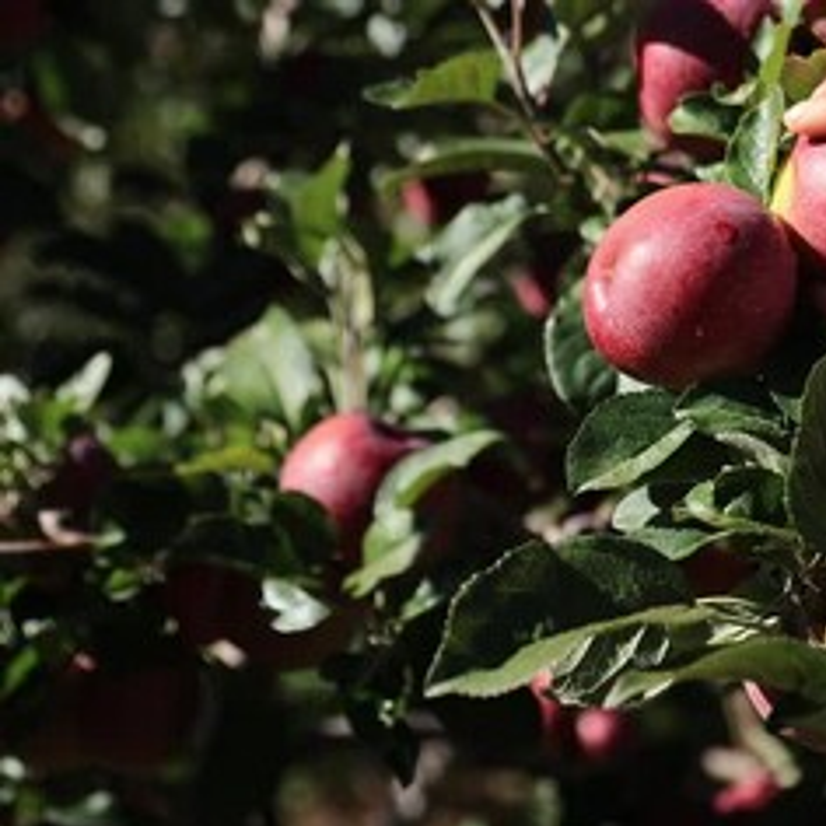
At its longest, the green leaf located at (547,610) measures roughly 86 millimeters.
